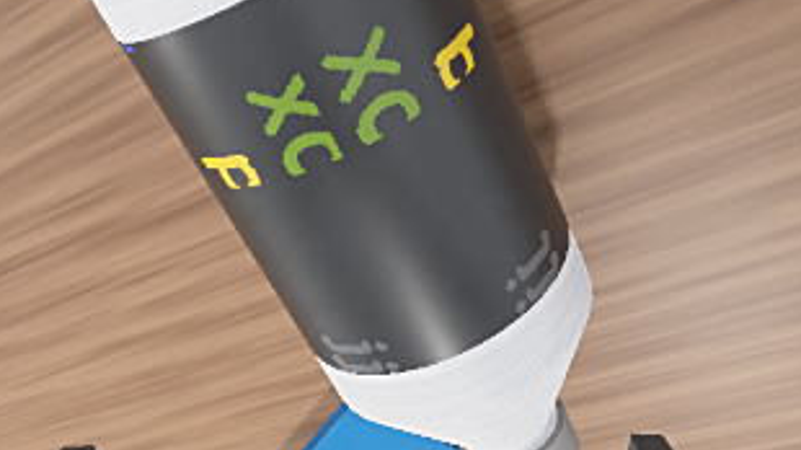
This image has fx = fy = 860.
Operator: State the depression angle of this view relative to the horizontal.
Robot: 54°.
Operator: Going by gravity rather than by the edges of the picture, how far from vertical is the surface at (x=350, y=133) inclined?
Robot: 69°.
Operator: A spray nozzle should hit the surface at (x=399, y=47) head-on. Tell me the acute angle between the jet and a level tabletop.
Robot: 44°.
